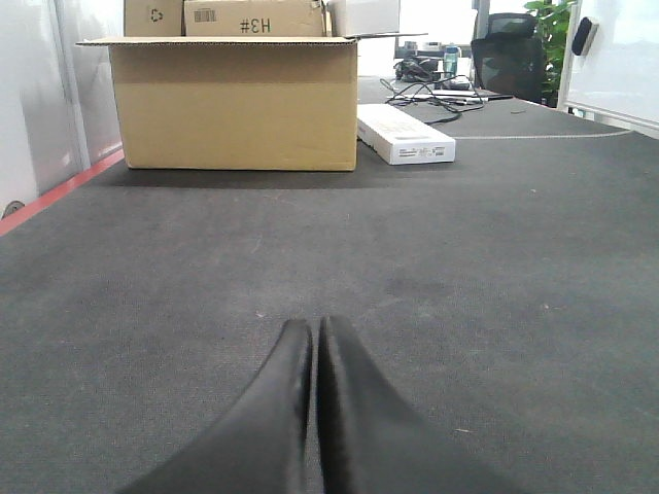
What's the spatial distance between the cardboard box at (x=228, y=103) and the white box at (x=355, y=18)?
[A] 3.1 in
[B] 5.7 in
[C] 1.6 in
[D] 10.7 in
[D]
From end to end, how long is the cardboard box at (x=228, y=103)?
[A] 6.8 in
[B] 17.1 in
[C] 4.3 in
[D] 10.8 in
[B]
